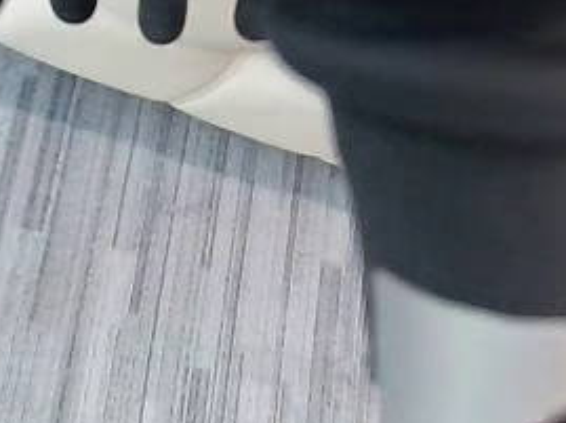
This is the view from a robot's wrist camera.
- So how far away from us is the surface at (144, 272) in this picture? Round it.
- 64 cm.
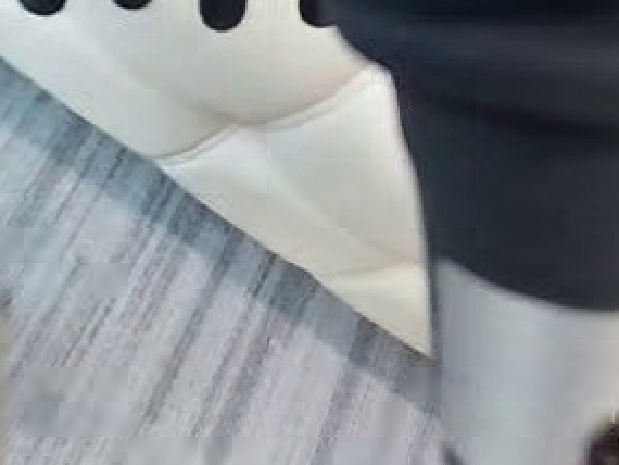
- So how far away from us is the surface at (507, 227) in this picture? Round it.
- 6 cm.
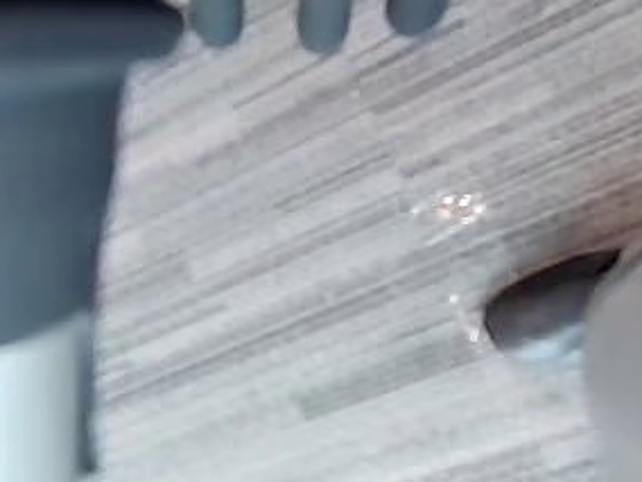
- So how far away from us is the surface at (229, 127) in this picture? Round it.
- 59 cm.
